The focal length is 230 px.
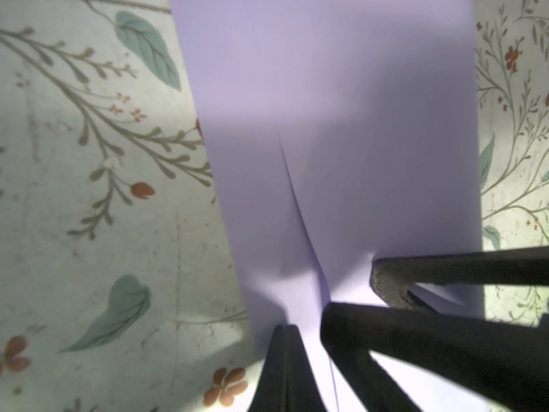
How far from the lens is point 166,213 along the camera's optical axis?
7.9cm

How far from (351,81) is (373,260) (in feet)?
0.250

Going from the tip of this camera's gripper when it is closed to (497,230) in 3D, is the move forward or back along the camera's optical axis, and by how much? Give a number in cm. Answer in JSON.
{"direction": "forward", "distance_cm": 4.5}

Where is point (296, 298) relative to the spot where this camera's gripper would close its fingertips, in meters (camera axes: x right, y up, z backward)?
(0.005, 0.014, -0.002)

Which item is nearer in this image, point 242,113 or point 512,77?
point 242,113

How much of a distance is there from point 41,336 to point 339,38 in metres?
0.139

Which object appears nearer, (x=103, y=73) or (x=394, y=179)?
(x=103, y=73)

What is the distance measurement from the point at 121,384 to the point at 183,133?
0.083 m

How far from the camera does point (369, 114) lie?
3.88 inches

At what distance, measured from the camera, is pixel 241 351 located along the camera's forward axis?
94 mm

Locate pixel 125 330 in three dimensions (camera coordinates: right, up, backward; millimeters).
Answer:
(-49, -39, -79)

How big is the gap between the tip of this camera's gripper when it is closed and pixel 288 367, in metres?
0.024

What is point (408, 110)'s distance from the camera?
0.106 metres

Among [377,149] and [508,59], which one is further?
[508,59]

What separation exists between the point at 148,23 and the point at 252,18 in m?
0.033

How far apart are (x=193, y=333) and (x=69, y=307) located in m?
0.039

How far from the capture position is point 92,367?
78 mm

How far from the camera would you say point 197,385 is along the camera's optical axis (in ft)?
0.293

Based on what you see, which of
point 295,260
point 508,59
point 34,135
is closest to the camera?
point 34,135

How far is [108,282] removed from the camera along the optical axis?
0.076m

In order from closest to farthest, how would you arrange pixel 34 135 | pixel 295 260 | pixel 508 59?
pixel 34 135
pixel 295 260
pixel 508 59

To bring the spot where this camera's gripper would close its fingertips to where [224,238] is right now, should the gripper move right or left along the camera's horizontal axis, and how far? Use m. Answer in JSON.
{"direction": "left", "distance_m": 0.022}

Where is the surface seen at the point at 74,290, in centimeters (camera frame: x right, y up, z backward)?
(-6.1, -2.4, -7.3)

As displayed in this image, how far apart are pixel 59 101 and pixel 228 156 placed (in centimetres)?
4.9

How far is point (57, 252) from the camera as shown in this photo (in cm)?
7.1

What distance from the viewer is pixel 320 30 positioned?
0.286ft

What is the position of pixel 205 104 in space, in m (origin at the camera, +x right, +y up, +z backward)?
(-0.023, 0.032, -0.079)
